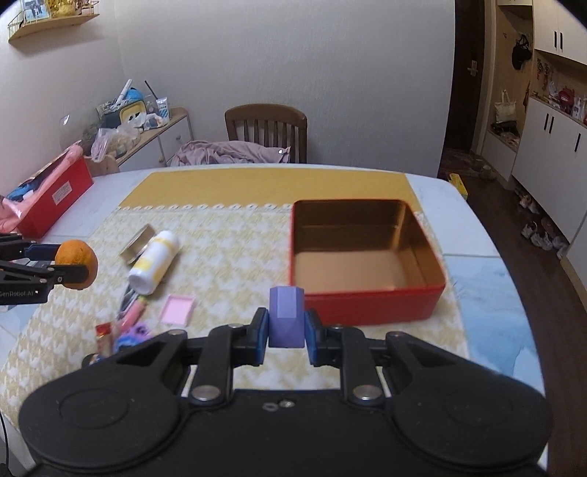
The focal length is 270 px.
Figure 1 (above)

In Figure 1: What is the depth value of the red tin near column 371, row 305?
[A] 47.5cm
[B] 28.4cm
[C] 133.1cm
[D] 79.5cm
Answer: B
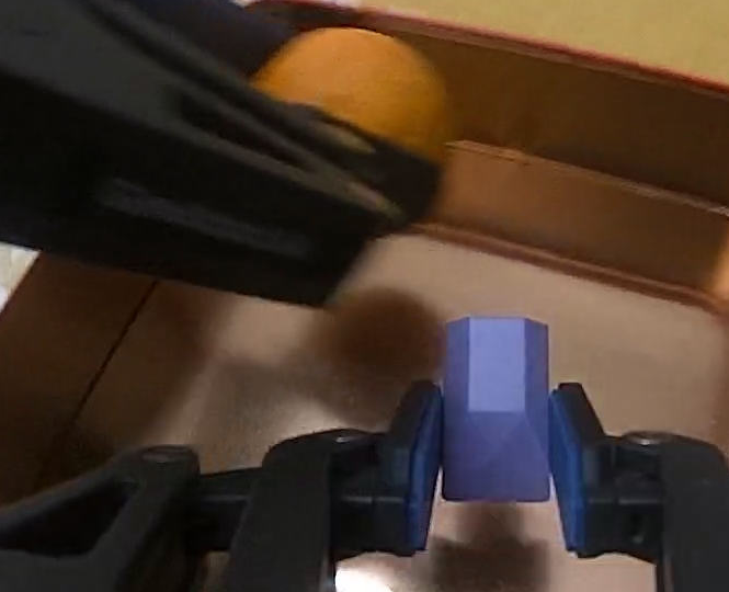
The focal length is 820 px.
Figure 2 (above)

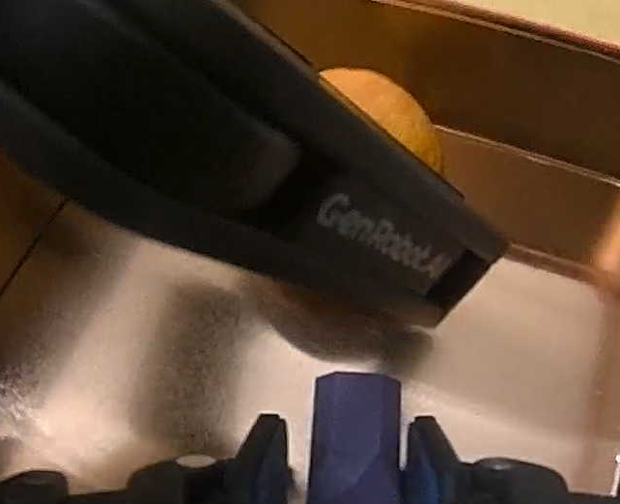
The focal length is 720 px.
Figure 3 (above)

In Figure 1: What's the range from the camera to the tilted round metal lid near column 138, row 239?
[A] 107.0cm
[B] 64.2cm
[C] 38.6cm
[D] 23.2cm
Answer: C
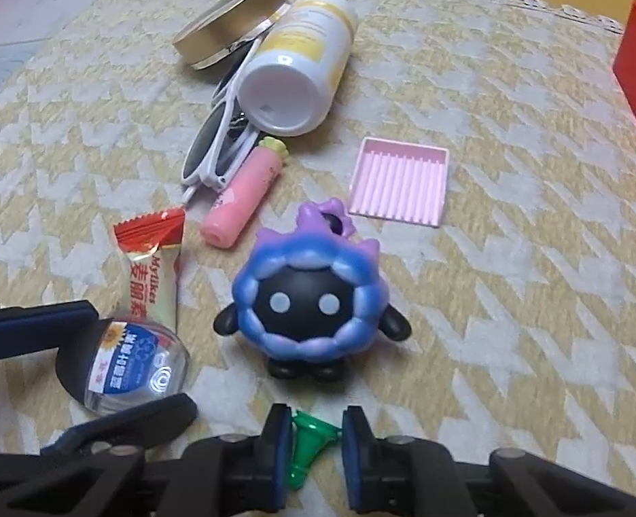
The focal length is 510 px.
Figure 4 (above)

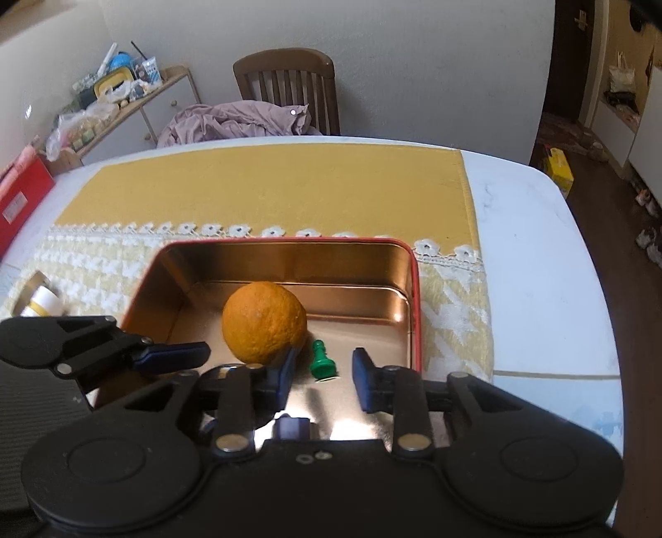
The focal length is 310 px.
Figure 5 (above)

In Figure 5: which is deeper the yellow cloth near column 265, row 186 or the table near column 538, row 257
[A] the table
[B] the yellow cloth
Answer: B
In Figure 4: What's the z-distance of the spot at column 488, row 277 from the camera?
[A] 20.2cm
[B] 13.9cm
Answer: A
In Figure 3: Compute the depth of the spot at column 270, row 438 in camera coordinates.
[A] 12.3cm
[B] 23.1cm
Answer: A
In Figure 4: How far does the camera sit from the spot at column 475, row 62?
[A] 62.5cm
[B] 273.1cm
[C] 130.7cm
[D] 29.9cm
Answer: D
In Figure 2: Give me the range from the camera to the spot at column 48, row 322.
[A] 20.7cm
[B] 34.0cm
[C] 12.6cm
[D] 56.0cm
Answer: A
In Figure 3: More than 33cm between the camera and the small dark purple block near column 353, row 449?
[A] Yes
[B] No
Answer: B
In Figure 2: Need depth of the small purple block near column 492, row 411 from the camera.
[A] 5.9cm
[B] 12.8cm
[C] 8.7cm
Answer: B
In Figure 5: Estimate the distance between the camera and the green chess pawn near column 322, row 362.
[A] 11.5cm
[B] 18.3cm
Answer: B
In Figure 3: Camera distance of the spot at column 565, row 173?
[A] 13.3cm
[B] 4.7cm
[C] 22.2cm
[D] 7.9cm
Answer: C
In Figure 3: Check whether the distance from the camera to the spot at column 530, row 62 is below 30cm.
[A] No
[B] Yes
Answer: B
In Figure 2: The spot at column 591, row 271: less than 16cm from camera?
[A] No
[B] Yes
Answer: A
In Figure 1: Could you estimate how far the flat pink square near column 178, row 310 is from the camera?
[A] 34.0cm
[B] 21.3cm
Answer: A
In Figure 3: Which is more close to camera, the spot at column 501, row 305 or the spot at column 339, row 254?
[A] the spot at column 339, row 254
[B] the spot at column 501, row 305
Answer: A
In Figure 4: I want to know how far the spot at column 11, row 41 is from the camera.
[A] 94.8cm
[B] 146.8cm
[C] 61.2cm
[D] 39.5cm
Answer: D
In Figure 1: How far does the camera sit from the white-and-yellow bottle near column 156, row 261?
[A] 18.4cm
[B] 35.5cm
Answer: B
